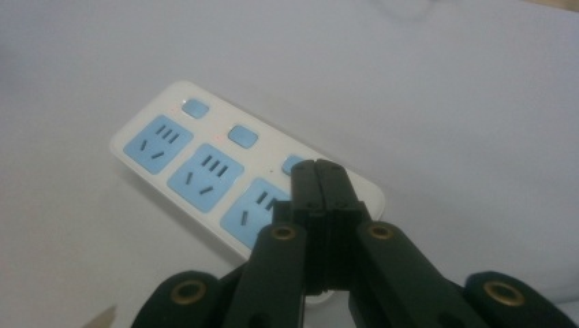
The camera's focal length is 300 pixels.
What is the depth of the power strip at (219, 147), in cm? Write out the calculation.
Real size ≈ 7.0 cm
Edge pixels: (175, 203), (247, 113)
Size in pixels = √((247 − 175)² + (203 − 113)²) = 115 px
Depth = focal length × real size / size in pixels = 300 × 7.0 / 115 = 18.3 cm
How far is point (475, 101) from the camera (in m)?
0.22
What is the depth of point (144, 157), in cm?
18.1
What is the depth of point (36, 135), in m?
0.24
